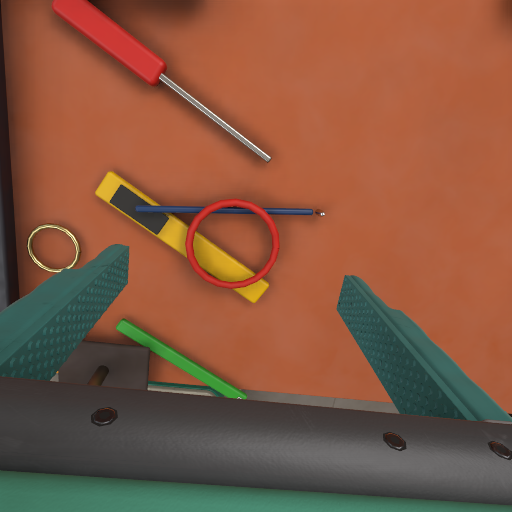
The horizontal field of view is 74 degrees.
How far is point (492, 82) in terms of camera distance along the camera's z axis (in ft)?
0.968

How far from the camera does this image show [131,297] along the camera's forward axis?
0.340 metres

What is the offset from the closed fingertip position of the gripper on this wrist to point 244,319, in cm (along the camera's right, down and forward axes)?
(-0.1, 5.2, 14.5)

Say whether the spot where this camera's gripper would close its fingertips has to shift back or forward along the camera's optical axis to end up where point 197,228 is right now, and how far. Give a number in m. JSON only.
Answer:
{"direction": "forward", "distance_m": 0.114}

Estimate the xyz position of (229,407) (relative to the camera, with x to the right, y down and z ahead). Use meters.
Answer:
(-0.006, 0.032, 0.073)

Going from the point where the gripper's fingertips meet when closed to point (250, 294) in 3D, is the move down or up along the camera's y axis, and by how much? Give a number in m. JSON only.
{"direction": "down", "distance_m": 0.024}

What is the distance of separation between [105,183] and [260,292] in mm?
172

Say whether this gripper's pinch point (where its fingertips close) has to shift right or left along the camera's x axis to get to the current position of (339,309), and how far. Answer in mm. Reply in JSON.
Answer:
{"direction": "right", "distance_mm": 62}

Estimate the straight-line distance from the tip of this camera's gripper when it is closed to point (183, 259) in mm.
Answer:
137

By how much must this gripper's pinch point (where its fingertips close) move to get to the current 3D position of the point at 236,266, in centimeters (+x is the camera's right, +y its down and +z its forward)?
(-0.8, -0.4, 11.9)

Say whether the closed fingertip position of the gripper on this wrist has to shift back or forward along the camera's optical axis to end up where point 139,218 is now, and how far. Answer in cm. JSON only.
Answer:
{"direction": "forward", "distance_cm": 9.8}

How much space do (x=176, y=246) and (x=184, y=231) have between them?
0.016m

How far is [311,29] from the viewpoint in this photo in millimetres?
276

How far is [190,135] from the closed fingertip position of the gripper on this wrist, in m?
0.155

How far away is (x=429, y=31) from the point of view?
281 millimetres

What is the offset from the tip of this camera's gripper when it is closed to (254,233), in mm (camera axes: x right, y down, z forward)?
(10, -35, 118)

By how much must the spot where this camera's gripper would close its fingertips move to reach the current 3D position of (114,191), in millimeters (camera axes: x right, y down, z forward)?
(-113, -71, 92)

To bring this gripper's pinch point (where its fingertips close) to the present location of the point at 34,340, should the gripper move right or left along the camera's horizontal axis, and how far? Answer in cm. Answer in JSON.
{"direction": "left", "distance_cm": 5.7}

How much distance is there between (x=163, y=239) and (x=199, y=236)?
0.033 metres

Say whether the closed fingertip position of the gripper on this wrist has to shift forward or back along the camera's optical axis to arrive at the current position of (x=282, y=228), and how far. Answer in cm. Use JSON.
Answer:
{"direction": "forward", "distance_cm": 11.8}
